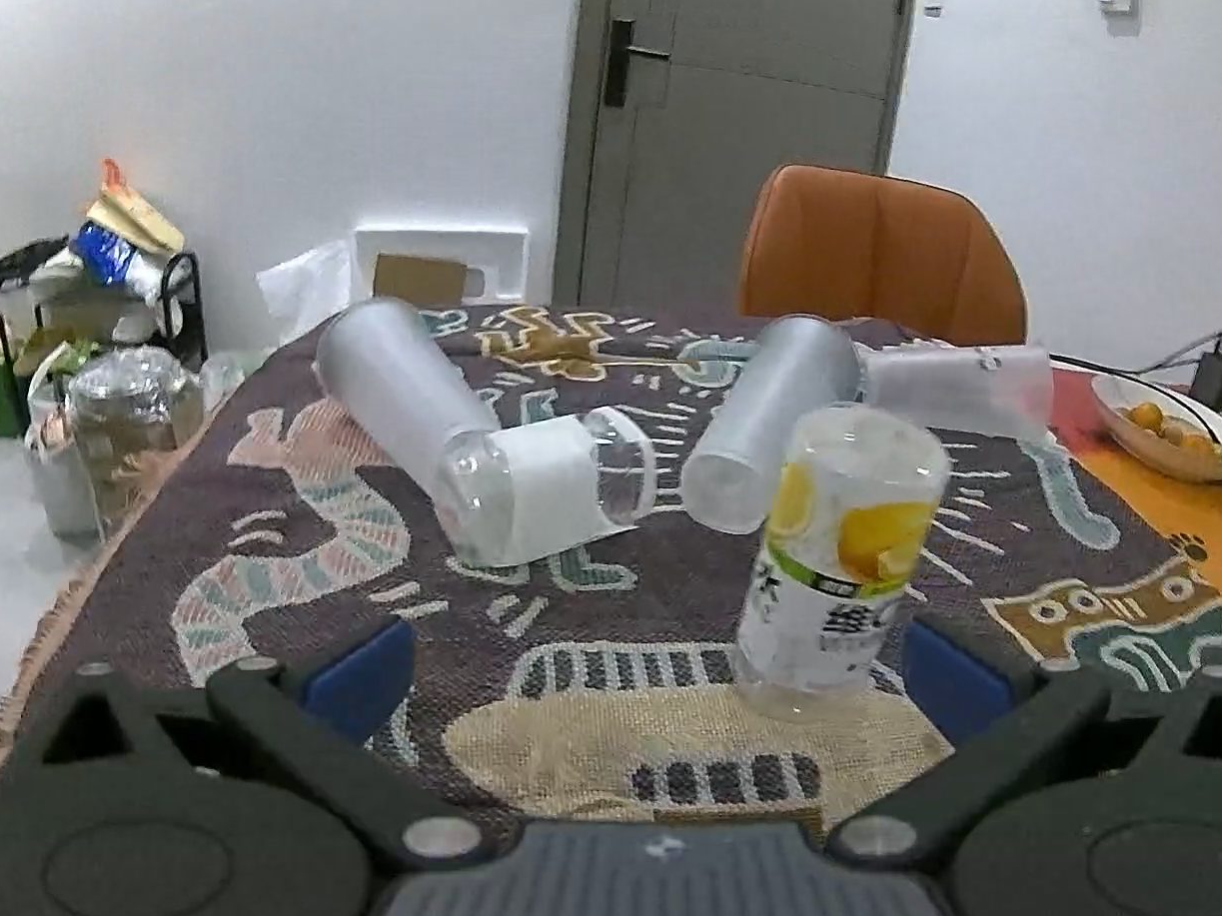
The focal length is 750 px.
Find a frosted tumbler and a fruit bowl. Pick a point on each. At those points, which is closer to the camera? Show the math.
Frosted tumbler: pixel (382, 364), depth ≈ 41.3 cm
Fruit bowl: pixel (1143, 440), depth ≈ 58.1 cm
Compare the depths: 41.3 < 58.1
Answer: frosted tumbler
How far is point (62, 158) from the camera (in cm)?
140.6
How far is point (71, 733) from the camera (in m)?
0.07
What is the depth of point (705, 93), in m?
1.70
